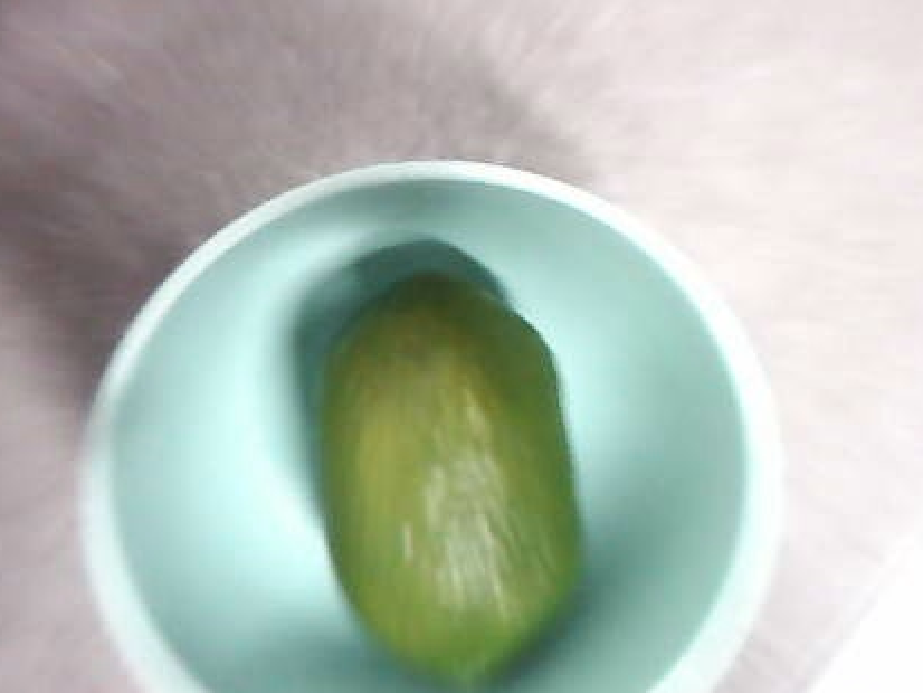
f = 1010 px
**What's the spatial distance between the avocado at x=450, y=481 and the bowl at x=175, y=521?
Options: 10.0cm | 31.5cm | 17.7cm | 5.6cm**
5.6cm

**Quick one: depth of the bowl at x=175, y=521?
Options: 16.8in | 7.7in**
7.7in

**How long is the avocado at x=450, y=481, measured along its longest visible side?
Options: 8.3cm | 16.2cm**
8.3cm

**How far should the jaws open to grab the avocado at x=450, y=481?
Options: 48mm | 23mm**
48mm

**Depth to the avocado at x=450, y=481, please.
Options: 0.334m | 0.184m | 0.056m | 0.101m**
0.184m

